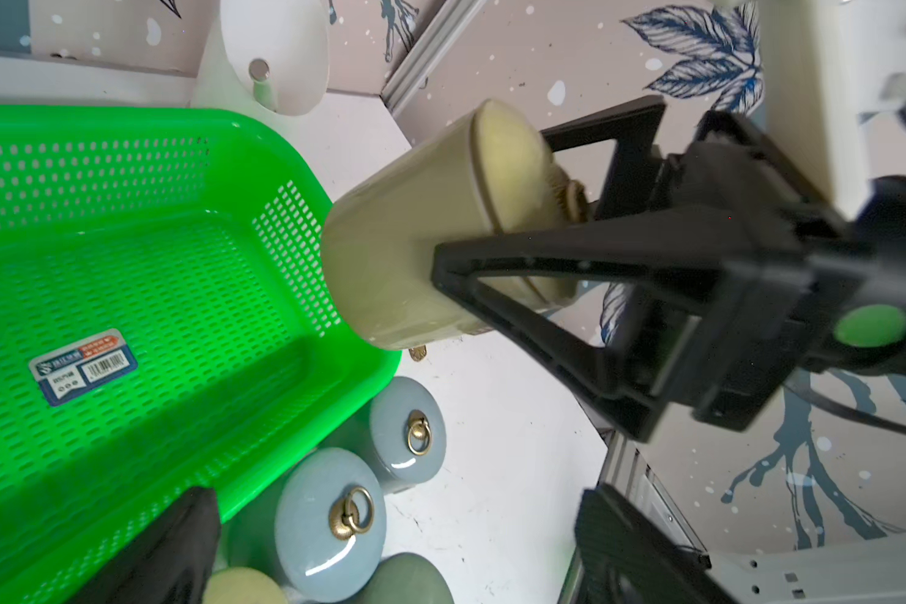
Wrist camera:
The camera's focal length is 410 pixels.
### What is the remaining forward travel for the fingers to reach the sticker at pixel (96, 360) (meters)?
0.175 meters

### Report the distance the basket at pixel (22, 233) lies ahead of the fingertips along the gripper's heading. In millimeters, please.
213 millimeters

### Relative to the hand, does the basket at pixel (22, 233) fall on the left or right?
Left

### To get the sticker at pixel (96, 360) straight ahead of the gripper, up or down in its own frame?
Down

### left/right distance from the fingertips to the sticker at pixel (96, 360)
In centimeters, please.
Left by 21.9 centimeters

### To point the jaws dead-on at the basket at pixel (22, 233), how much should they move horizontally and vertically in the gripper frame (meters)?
Left by 0.272 meters, down by 0.026 meters

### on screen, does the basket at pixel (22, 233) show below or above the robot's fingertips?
Above

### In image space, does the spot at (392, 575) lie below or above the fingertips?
Below

